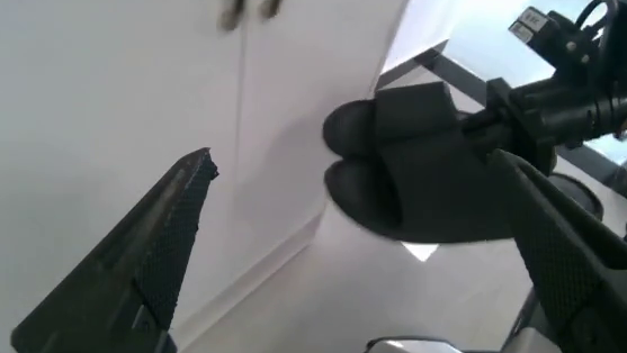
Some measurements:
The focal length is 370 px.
The black slippers @ column 414, row 159 appears at a camera distance of 32.0 cm.
The spot at column 262, row 46 appears at a camera distance of 37.0 cm.
In camera coordinates, the spot at column 6, row 288 has a depth of 28.4 cm.
The spot at column 109, row 24 lies at roughly 23.8 cm from the camera.
